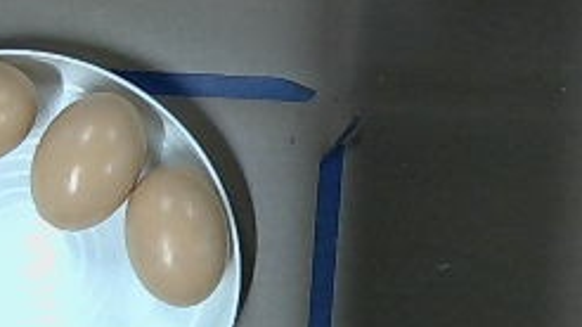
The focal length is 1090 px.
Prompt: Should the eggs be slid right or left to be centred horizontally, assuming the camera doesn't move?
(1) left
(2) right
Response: (2) right

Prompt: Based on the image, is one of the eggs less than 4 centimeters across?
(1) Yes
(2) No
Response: (2) No

